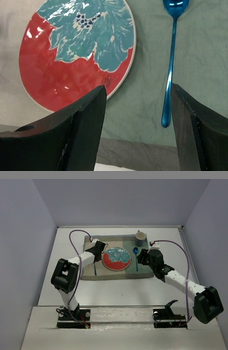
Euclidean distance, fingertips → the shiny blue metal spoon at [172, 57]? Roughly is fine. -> 14 centimeters
